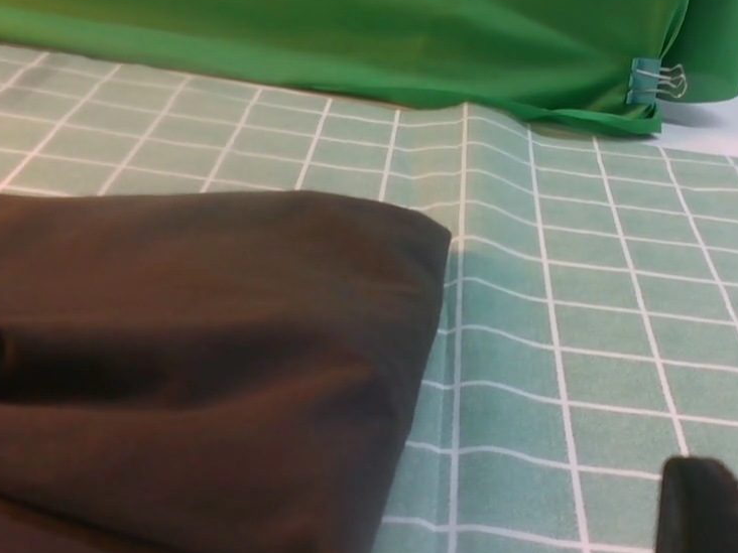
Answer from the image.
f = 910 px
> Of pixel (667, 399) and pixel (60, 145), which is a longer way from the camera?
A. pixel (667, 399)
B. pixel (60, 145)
B. pixel (60, 145)
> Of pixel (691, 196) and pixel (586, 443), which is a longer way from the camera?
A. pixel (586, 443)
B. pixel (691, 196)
B. pixel (691, 196)
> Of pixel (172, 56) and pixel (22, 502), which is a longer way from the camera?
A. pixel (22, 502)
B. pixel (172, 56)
B. pixel (172, 56)
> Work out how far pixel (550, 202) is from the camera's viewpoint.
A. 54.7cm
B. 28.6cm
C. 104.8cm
A. 54.7cm
